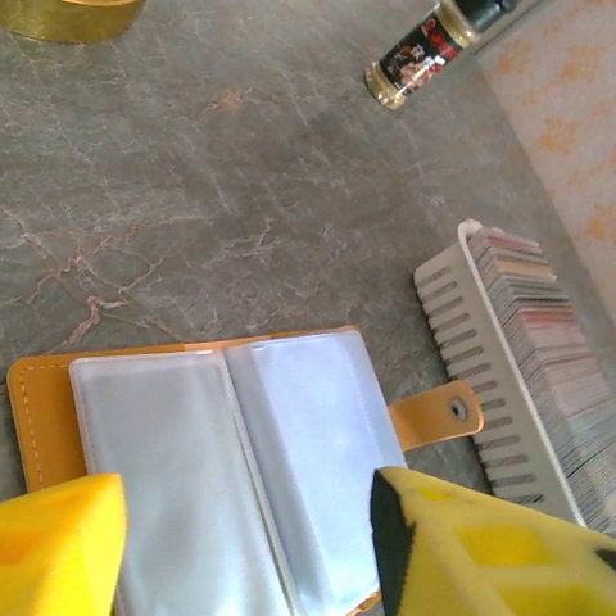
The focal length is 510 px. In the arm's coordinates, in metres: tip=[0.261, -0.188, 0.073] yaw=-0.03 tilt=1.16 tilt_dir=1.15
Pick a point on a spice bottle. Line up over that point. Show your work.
Spice bottle: at (454, 25)
Going straight down, the gripper lands at: (97, 535)
Gap right in the image ≈ 0.172 m
Gap up in the image ≈ 0.330 m
Image right, in the arm's axes = (cos(yaw), sin(yaw)) = (cos(-0.03), sin(-0.03)) = (1.000, -0.030)
Image up, in the arm's axes = (-sin(yaw), cos(yaw)) = (0.030, 1.000)
Move = gap right * image right + gap up * image up = 0.172 * (1.000, -0.030) + 0.330 * (0.030, 1.000) = (0.182, 0.325) m
Target = tip + move = (0.261, -0.188) + (0.182, 0.325) = (0.443, 0.137) m
Length of the move = sqrt(0.182^2 + 0.325^2) = 0.372 m
Already lined up (within 0.02 m)? 0.372 >= 0.02, so no
